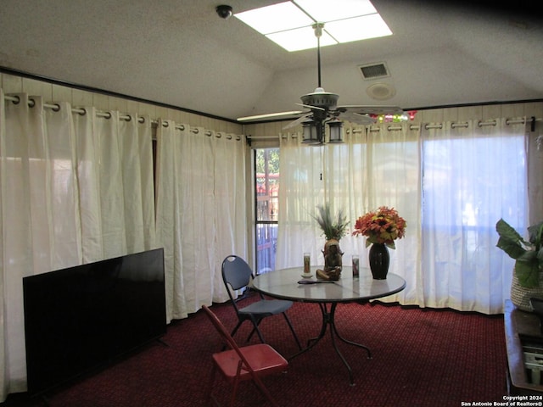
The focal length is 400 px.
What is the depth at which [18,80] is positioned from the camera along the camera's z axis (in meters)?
2.87

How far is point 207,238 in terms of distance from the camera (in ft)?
15.0

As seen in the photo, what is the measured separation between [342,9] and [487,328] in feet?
10.6

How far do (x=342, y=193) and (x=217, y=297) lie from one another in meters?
1.93

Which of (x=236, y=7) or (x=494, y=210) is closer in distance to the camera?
(x=236, y=7)

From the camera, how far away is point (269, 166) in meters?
5.40

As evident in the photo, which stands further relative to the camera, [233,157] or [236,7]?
[233,157]

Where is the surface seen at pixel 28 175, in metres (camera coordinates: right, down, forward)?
(-1.71, -0.19, 2.82)

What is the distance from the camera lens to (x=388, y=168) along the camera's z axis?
4590 millimetres

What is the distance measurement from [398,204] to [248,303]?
6.99 ft

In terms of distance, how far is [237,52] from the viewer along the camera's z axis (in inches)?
146

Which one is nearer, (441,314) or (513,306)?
(513,306)

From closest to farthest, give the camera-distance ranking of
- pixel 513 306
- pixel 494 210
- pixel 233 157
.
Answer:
pixel 513 306 < pixel 494 210 < pixel 233 157

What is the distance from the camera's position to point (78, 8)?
8.36ft

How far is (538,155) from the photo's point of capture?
4023 mm

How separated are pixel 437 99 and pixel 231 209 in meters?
2.64

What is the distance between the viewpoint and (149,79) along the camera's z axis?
3580 mm

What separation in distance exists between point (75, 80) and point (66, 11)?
2.38 feet

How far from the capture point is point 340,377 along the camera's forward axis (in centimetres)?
298

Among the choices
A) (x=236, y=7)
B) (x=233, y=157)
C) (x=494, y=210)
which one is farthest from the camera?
(x=233, y=157)

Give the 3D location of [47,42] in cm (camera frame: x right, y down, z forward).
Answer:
(-151, -109, 273)

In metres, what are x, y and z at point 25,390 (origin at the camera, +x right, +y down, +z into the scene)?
(-1.72, 1.31, 2.82)

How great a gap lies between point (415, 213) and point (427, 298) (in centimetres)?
97
